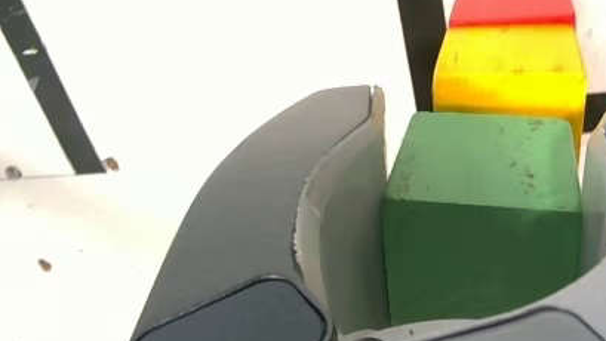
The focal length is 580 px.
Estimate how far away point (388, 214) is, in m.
0.12
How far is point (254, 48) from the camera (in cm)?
25.0
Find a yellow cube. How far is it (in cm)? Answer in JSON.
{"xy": [510, 83], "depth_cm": 15.2}
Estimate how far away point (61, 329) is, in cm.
37.9
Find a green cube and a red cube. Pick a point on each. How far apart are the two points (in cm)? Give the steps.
Green cube: at (480, 209), depth ≈ 11.4 cm
Red cube: at (513, 8), depth ≈ 19.4 cm
Offset in the image plane ≈ 6.4 cm
Depth offset = 19.4 - 11.4 = 8.0 cm
Distance = √(offset in the image plane² + depth offset²) = √(6.4² + 8.0²) = 10.2 cm
